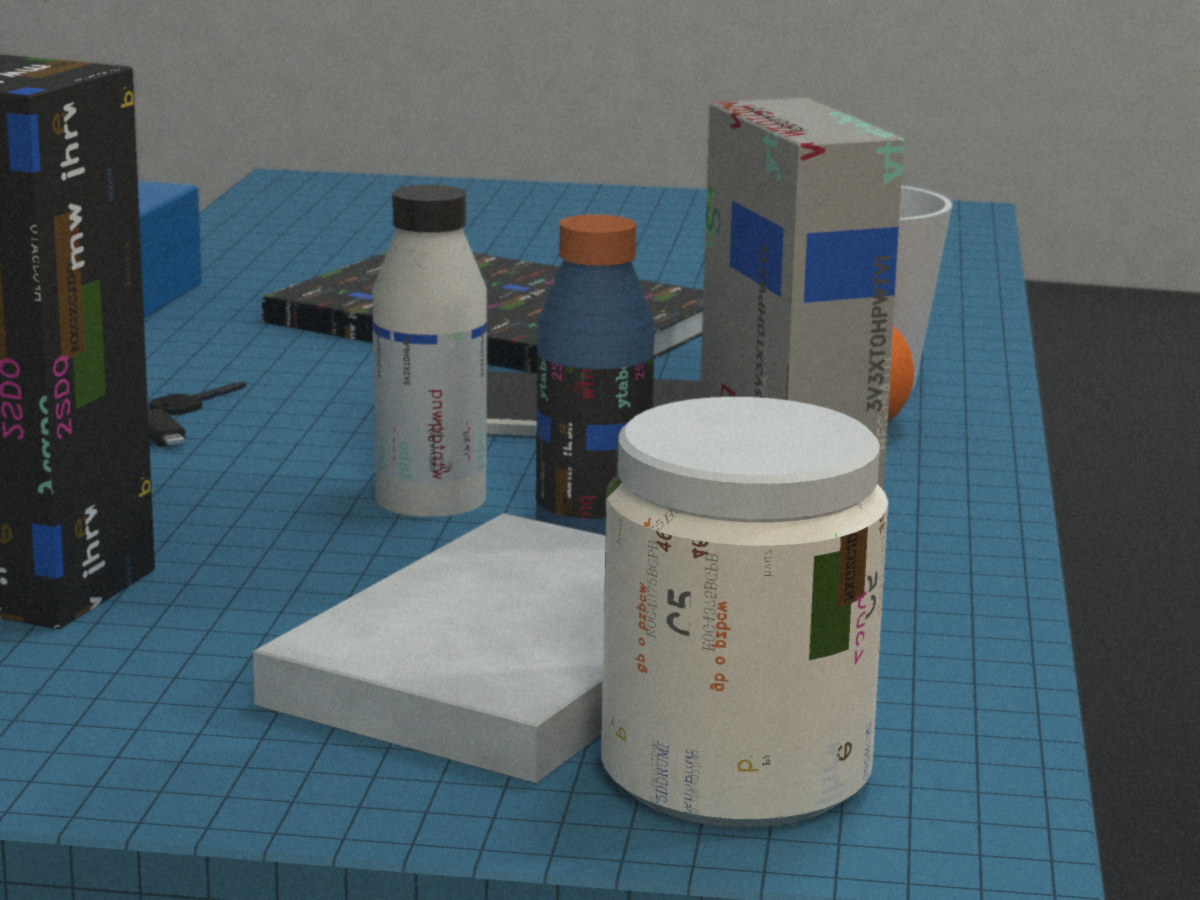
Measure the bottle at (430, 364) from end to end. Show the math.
Actual size ≈ 13.6 cm
Endpoints: (430, 185), (430, 516)
Apparent size = 516 − 185 = 331 px
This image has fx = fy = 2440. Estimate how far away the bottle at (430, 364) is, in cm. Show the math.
Depth = focal length × actual size / apparent size = 2440 × 13.6 / 331 = 100.3 cm
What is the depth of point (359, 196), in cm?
156.5
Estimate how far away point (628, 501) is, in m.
0.739
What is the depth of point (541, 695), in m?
0.790
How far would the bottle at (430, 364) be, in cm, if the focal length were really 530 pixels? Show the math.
Depth = focal length × actual size / apparent size = 530 × 13.6 / 331 = 21.8 cm
